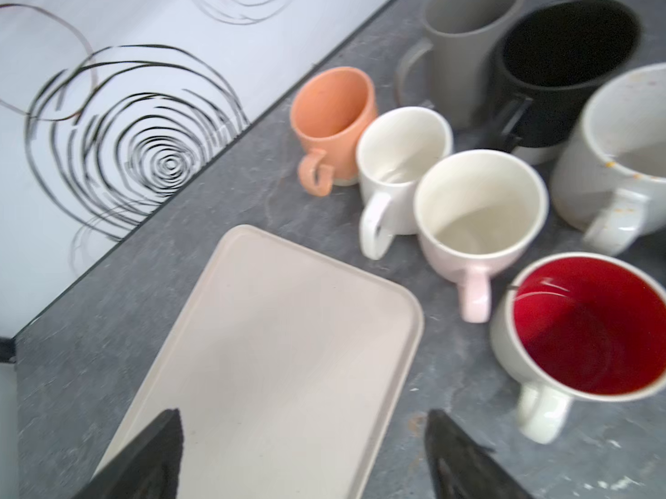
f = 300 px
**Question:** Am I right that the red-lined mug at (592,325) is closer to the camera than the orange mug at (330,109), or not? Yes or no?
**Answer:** yes

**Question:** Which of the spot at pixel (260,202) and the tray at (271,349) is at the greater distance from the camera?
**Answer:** spot at pixel (260,202)

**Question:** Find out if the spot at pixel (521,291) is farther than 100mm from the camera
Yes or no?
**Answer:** yes

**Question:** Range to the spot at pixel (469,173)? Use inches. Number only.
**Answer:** 9.9

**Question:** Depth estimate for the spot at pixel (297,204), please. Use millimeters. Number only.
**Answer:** 397

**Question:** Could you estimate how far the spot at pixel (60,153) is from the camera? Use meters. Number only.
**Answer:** 0.388

